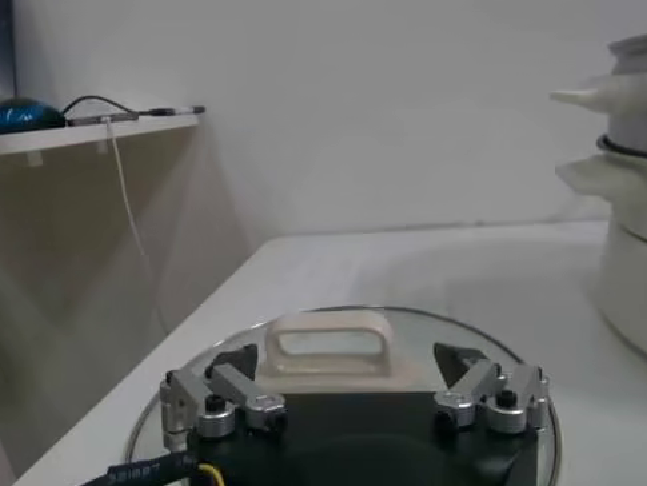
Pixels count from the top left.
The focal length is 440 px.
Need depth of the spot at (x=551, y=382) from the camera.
About 30.5 centimetres from the camera.
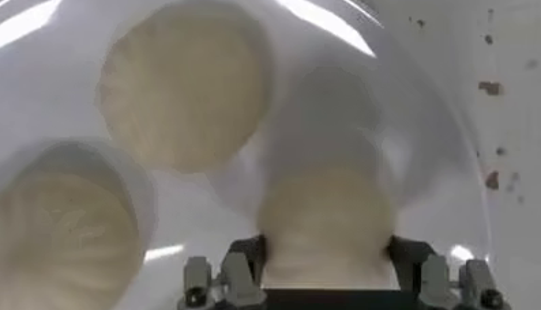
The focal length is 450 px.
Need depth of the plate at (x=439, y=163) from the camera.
About 24.2 centimetres from the camera.
